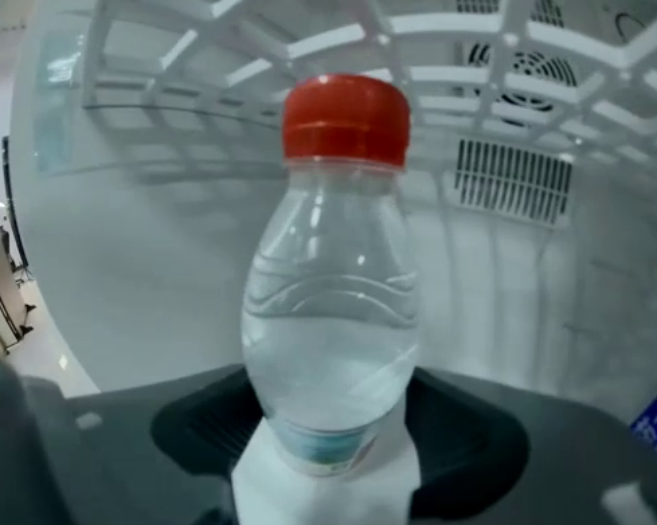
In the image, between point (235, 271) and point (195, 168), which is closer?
point (195, 168)

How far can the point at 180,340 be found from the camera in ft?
0.365

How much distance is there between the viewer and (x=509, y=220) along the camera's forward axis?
4.70 inches

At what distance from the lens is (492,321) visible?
0.463 ft

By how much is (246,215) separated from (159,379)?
0.129m

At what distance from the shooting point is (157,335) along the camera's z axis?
9.9cm

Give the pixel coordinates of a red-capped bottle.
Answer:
(331, 324)

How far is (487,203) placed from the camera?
0.126 meters

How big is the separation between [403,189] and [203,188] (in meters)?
0.145

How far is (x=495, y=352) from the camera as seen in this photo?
0.143m

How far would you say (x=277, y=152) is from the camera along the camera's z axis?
0.149 meters

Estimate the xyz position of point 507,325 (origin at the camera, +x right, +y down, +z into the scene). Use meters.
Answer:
(0.152, 0.052, 0.134)

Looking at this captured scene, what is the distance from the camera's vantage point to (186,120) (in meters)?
0.087

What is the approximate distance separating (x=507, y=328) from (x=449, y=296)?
0.198 ft

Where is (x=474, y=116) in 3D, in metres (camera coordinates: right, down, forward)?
(0.099, -0.101, 0.103)

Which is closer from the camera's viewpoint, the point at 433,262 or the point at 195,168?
the point at 195,168

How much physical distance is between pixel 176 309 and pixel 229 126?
0.121 m
